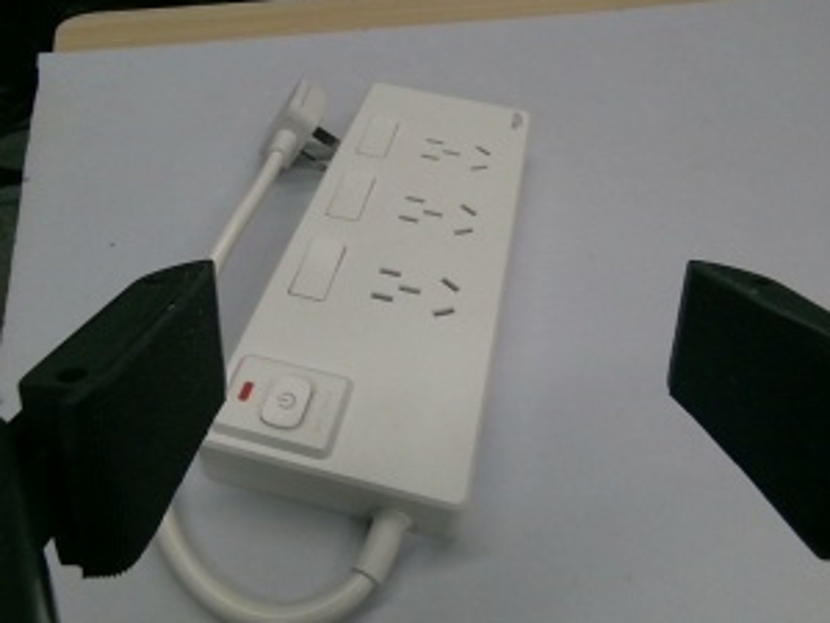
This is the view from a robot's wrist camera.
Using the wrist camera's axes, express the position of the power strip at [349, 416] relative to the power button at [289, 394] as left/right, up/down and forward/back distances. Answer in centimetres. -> right 1.9 cm, down 0.7 cm and back 0.0 cm
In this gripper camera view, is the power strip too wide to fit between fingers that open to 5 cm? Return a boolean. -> true
